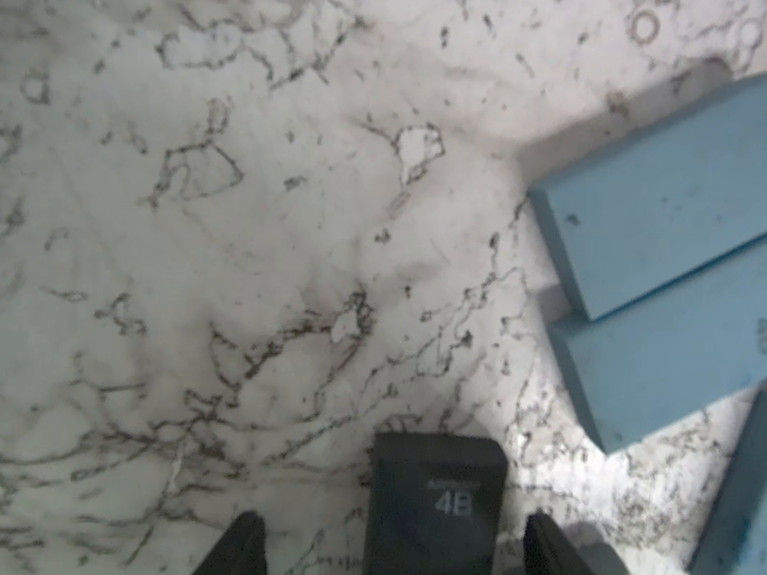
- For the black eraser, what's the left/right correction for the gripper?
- right: 0.8 centimetres
